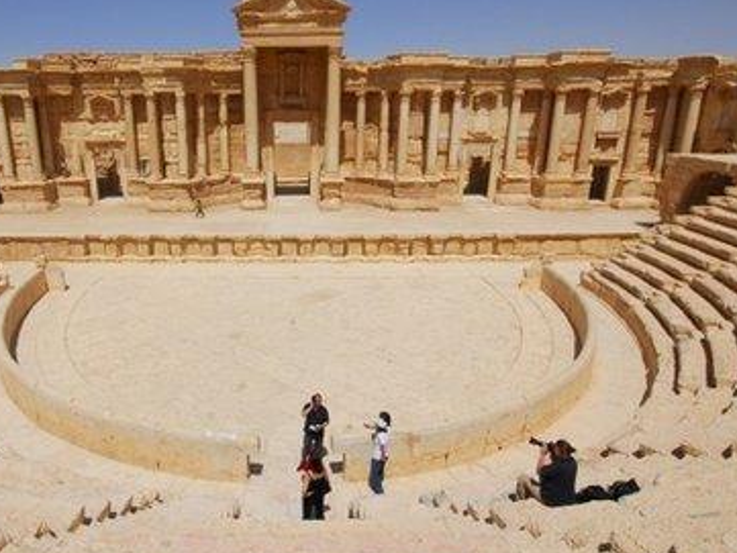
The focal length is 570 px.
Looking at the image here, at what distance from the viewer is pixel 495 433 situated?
9.45 metres

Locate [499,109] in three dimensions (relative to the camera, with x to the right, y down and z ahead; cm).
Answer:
(577, -768, 2752)

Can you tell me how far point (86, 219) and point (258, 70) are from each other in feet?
33.8

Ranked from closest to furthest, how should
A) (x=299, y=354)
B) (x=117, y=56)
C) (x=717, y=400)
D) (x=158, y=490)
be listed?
1. (x=158, y=490)
2. (x=717, y=400)
3. (x=299, y=354)
4. (x=117, y=56)

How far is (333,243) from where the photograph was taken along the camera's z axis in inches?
746

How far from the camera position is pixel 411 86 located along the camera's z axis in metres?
25.3

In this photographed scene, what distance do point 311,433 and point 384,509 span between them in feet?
4.57

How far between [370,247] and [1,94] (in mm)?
17944

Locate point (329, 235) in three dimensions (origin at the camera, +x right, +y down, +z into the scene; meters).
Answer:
(-1.38, -1.36, 19.05)

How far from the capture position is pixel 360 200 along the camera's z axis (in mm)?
26816

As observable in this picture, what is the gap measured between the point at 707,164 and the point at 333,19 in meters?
14.3

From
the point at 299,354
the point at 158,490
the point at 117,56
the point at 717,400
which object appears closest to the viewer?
the point at 158,490

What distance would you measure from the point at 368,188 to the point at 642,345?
610 inches

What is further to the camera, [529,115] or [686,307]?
[529,115]

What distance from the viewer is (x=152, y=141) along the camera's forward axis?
24.9 metres

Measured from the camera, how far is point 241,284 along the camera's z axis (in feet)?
54.1

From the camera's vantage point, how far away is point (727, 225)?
643 inches

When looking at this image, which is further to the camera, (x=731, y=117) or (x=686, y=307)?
(x=731, y=117)

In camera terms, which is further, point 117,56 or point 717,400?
point 117,56

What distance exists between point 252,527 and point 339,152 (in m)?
23.2

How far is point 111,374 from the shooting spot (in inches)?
429

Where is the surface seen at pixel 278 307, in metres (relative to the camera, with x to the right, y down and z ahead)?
(-2.43, 0.81, 14.88)

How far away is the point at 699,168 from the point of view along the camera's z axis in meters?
20.8
